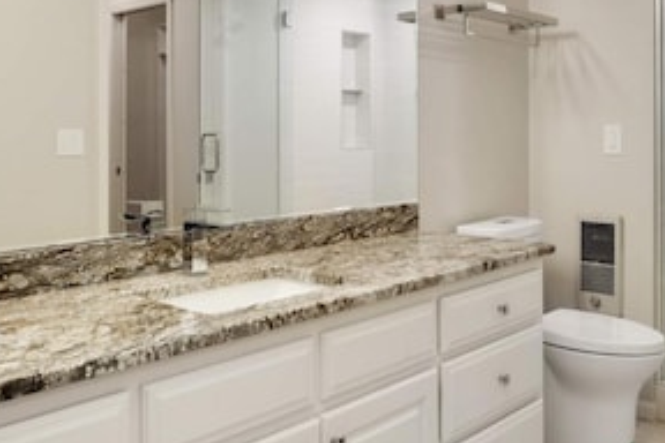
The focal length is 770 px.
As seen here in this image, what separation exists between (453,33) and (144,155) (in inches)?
56.5

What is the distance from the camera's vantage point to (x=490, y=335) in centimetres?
227

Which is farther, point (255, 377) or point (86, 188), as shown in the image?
point (86, 188)

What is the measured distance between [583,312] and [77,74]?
7.19 feet

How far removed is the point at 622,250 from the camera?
316cm

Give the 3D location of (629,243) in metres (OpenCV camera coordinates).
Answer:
(1.24, 0.09, 3.15)

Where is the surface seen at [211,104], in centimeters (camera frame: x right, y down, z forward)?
(-34, -34, 218)

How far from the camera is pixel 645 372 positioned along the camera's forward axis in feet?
8.79

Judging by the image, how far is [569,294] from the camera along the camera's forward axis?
10.9 feet

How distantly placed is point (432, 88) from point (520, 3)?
30.5 inches

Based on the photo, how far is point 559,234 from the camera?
336 centimetres

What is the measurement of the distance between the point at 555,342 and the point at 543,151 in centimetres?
98

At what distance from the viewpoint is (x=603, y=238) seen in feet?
10.5

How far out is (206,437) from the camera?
4.95 feet

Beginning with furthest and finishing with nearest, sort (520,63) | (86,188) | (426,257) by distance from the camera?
(520,63), (426,257), (86,188)

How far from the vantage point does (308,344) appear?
5.58 ft

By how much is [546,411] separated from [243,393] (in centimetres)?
171

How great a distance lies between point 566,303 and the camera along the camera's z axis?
3.33 metres

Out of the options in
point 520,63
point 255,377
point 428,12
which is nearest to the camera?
point 255,377

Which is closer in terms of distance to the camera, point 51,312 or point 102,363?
point 102,363

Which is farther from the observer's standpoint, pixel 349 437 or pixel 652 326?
pixel 652 326

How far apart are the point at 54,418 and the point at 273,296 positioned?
31.5 inches

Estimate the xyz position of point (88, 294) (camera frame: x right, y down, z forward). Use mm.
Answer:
(-558, 161, 1828)
